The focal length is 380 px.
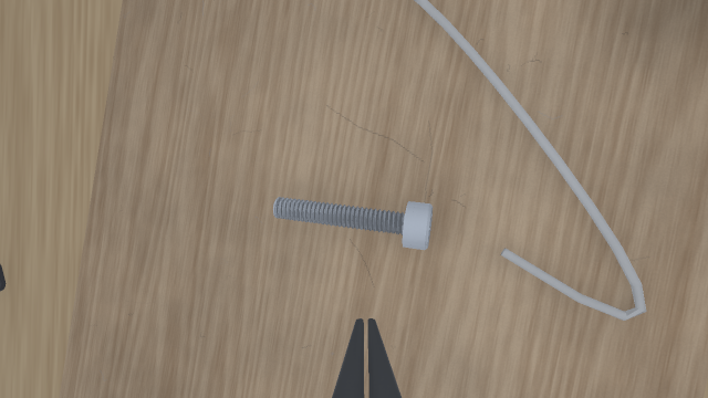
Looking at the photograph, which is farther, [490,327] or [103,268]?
[103,268]

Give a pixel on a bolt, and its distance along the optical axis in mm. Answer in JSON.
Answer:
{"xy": [363, 218], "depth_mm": 188}

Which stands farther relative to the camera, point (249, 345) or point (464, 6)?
point (249, 345)

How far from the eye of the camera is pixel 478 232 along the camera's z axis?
19.0 centimetres

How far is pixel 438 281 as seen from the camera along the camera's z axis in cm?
19.4

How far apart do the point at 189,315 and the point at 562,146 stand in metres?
0.227

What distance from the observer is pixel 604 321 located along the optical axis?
0.577ft

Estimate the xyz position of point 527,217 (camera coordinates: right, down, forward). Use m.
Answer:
(0.084, 0.009, 0.185)

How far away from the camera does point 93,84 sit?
0.254 meters

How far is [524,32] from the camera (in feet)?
0.611

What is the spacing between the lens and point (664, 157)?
0.171 m

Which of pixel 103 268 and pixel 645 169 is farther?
pixel 103 268

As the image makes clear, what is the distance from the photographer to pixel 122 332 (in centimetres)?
24.2

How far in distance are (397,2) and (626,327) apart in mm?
195

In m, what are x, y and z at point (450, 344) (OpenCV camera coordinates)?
(0.049, 0.074, 0.193)

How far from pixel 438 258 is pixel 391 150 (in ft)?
0.201

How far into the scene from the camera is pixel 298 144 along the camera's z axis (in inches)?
8.44

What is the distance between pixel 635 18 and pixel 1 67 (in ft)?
1.304
